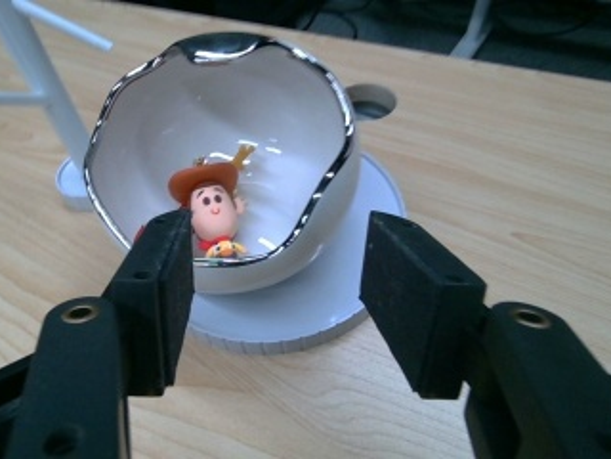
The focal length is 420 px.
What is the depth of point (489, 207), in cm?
25.9
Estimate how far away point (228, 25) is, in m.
0.454
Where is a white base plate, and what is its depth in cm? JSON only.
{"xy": [277, 320], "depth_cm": 21.9}
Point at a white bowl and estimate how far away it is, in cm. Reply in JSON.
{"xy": [233, 90], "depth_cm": 24.3}
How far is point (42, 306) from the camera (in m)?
0.264
